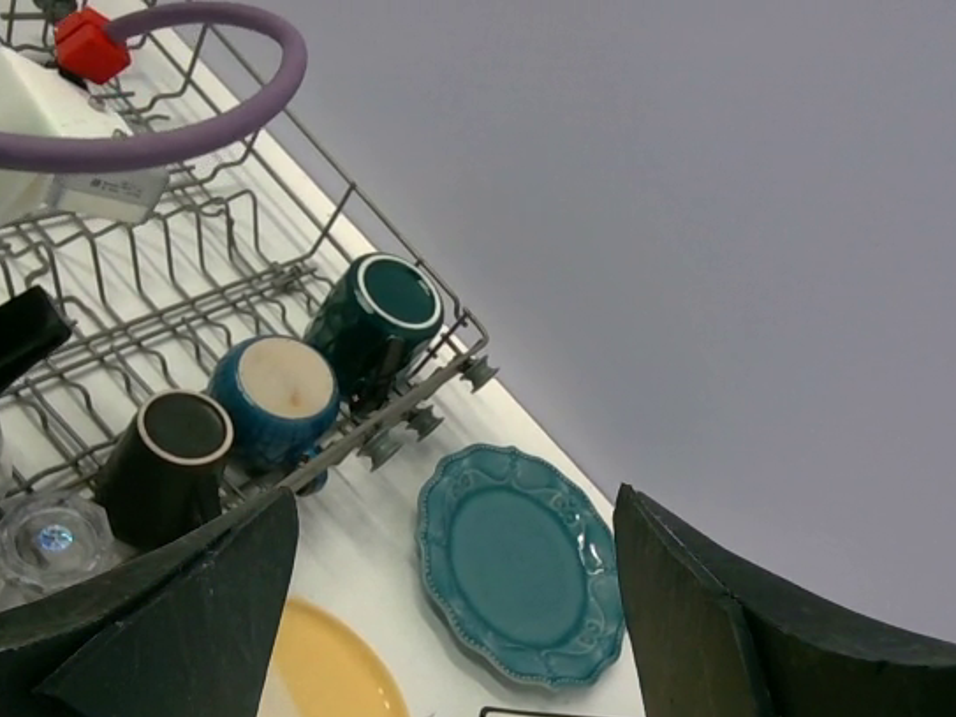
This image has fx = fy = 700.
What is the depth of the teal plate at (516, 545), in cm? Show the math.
True size ≈ 19.6 cm
Edges: (504, 447), (533, 682)
Apparent size = √((533 − 504)² + (682 − 447)²) = 237 px
Distance = focal length × true size / apparent size = 700 × 19.6 / 237 = 57.9 cm
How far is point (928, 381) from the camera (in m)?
0.490
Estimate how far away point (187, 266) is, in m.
0.542
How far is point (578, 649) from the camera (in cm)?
53.5
